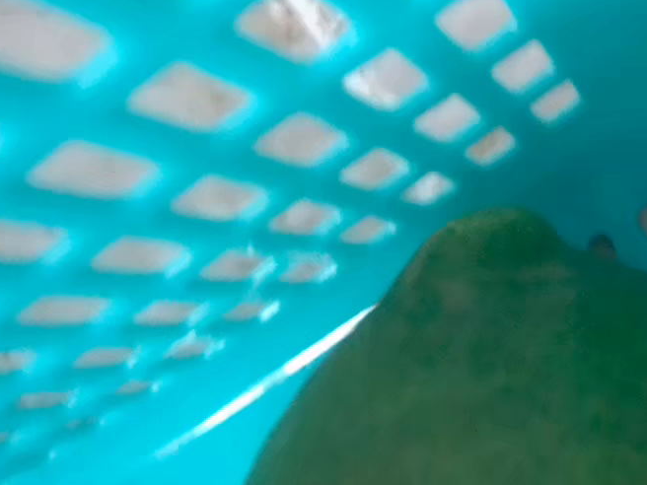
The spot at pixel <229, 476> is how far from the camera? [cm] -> Around 14.3 cm.
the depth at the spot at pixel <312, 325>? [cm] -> Around 13.0 cm.
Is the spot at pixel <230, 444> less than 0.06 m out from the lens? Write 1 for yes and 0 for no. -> 0
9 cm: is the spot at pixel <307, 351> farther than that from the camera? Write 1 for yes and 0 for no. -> 1
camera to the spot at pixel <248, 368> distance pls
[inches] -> Around 5.4 in.
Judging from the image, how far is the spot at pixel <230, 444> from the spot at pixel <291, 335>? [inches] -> Around 0.9 in.
